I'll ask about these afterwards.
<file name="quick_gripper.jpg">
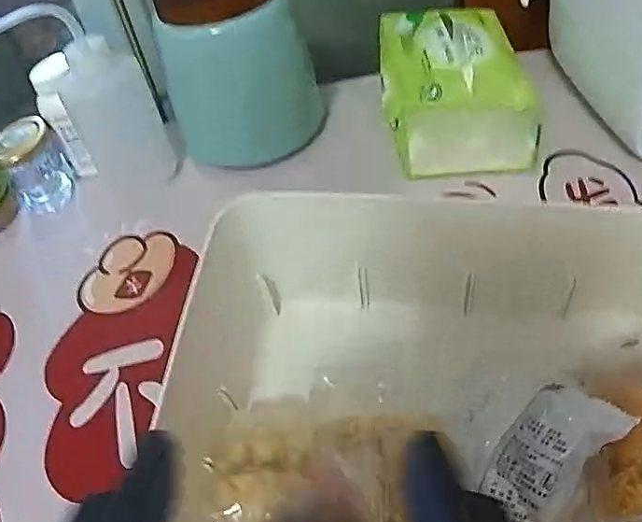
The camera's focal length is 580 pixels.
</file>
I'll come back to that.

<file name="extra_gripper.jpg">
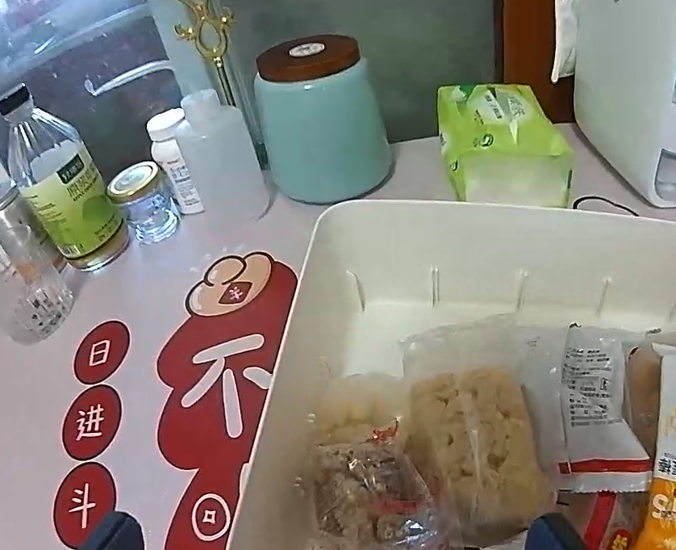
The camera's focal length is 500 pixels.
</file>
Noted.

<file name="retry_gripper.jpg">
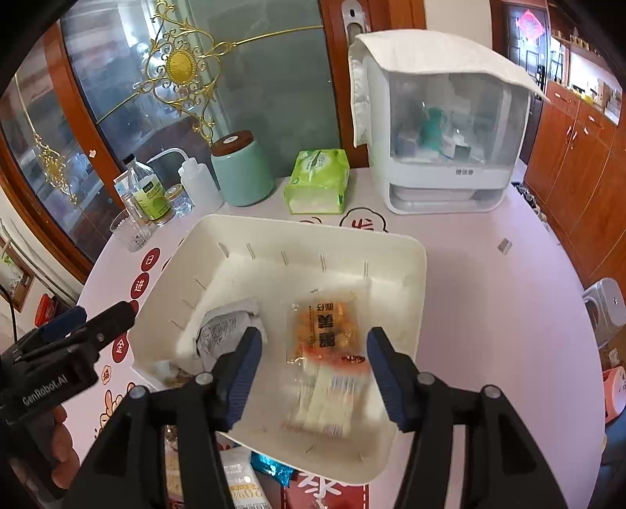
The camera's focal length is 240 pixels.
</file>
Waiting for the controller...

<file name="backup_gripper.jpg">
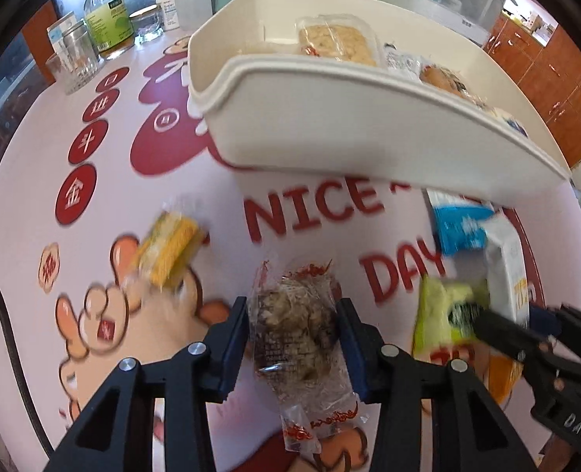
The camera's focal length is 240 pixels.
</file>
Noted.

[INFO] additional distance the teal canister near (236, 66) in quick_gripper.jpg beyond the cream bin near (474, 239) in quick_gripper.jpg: 80 millimeters
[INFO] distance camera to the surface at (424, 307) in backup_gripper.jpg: 128 millimeters
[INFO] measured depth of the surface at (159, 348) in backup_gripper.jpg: 114 millimeters
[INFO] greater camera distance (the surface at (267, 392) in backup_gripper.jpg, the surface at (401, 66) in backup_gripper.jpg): the surface at (401, 66) in backup_gripper.jpg
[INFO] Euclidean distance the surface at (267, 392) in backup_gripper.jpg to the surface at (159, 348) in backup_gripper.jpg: 67 millimeters
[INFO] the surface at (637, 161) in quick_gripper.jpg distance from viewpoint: 391 millimeters
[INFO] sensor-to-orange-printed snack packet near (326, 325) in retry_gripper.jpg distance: 251 millimeters
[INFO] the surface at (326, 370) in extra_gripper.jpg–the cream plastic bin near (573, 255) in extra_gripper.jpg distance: 174 millimeters
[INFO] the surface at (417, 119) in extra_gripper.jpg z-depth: 553 millimeters
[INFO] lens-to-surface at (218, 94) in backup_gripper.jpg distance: 91 millimeters
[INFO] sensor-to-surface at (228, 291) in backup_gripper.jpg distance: 130 millimeters
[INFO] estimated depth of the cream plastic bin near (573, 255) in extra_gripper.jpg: 294 millimeters
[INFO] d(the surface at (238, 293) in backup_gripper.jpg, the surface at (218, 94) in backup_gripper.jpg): 103 millimeters
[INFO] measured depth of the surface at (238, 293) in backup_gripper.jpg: 130 millimeters
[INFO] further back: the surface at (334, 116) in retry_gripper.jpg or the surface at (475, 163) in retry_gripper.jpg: the surface at (334, 116) in retry_gripper.jpg
